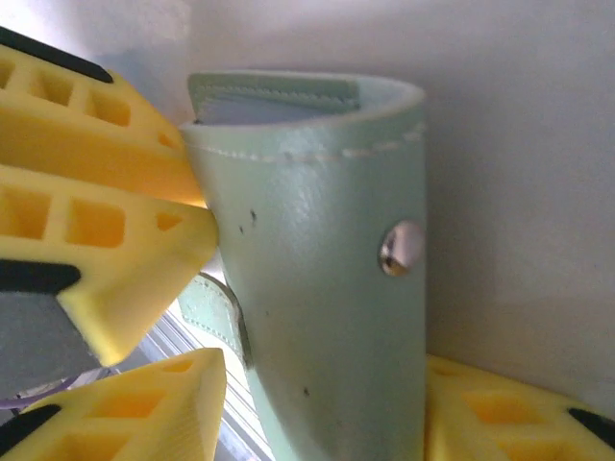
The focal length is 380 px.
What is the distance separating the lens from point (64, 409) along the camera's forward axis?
63 mm

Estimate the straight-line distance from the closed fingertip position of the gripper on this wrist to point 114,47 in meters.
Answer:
0.111

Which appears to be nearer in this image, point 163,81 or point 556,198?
point 556,198

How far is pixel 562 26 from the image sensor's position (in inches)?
1.72

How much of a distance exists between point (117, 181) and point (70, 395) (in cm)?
5.1

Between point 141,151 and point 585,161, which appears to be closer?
point 585,161

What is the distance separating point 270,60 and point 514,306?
6.6 cm

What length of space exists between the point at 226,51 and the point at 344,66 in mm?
32

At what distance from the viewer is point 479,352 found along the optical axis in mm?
76

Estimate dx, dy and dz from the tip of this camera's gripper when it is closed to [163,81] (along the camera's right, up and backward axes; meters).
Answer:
(-0.042, 0.076, -0.013)

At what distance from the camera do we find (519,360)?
0.070 m

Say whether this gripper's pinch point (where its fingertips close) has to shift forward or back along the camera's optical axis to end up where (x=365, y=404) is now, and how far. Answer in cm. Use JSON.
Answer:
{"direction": "back", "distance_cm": 2.8}

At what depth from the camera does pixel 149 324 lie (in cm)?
8.0

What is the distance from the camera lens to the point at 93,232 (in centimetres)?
7.6

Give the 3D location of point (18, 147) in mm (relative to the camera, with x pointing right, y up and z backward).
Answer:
(-63, 18, -82)

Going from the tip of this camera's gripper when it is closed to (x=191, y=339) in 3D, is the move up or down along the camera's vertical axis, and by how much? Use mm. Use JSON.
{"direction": "down", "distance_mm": 30}

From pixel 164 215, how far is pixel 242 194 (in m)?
0.024

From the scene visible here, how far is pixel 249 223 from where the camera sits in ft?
0.222

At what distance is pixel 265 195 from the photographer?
60 millimetres

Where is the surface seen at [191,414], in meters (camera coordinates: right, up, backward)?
(-0.021, -0.034, -0.070)

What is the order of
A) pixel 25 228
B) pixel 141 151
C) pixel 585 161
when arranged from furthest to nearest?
pixel 141 151, pixel 25 228, pixel 585 161

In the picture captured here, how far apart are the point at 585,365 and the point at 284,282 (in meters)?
0.052

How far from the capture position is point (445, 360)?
8.2 cm

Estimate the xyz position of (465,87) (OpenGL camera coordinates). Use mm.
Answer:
(23, 21, -54)

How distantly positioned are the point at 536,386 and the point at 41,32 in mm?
202

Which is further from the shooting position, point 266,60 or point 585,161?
point 266,60

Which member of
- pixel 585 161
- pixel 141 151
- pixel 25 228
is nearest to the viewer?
pixel 585 161
